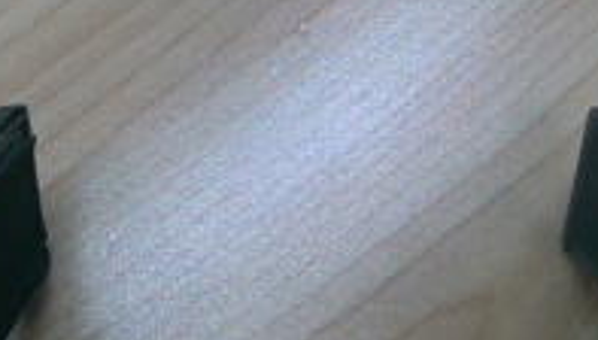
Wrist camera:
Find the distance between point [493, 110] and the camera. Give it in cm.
11.4 centimetres
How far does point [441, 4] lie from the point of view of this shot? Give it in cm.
12.2 centimetres
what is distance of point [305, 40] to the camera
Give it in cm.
11.7 centimetres
